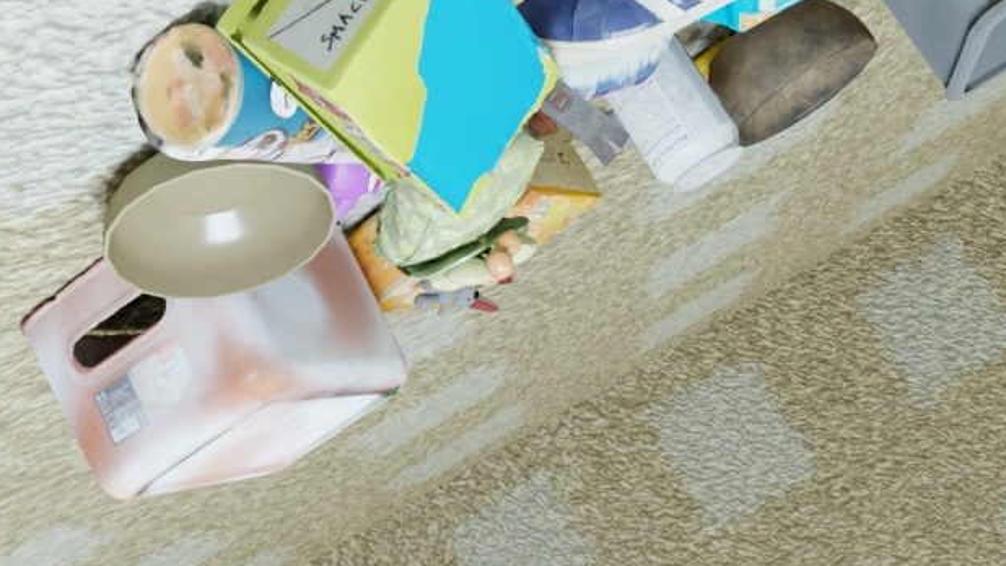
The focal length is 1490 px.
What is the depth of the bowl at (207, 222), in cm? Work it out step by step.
Edge pixels: (105, 255), (332, 204)
True span ≈ 15.5 cm
Apparent span = √((332 − 105)² + (255 − 204)²) = 233 px
Depth = focal length × true span / apparent span = 1490 × 15.5 / 233 = 99.1 cm
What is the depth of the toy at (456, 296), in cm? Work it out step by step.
Edge pixels: (413, 300), (498, 306)
True span ≈ 7.3 cm
Apparent span = √((498 − 413)² + (306 − 300)²) = 85 px
Depth = focal length × true span / apparent span = 1490 × 7.3 / 85 = 128.0 cm
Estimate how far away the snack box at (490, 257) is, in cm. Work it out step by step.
Edge pixels: (372, 291), (597, 186)
True span ≈ 21.9 cm
Apparent span = √((597 − 372)² + (291 − 186)²) = 248 px
Depth = focal length × true span / apparent span = 1490 × 21.9 / 248 = 131.6 cm
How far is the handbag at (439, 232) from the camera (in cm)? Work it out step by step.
Edge pixels: (376, 249), (533, 249)
True span ≈ 11.9 cm
Apparent span = 533 − 376 = 157 px
Depth = focal length × true span / apparent span = 1490 × 11.9 / 157 = 112.9 cm
